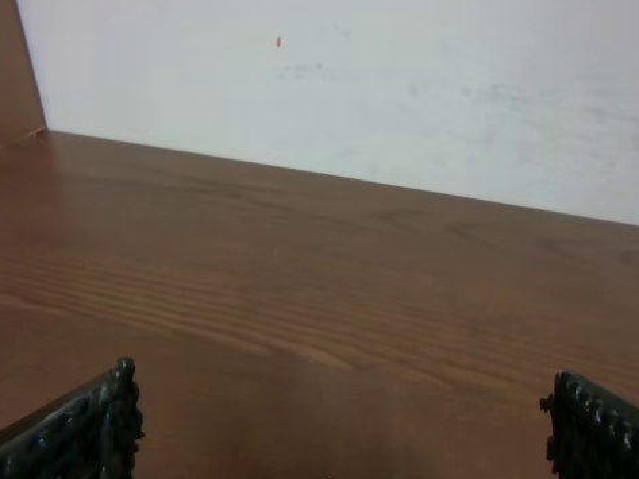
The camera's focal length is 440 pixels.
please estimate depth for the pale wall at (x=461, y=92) 54.2cm
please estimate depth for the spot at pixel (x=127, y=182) 55.9cm
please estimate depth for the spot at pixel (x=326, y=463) 25.8cm
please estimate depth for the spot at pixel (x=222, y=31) 56.8cm
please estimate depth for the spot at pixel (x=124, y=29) 59.4cm
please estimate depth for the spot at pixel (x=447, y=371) 32.4cm
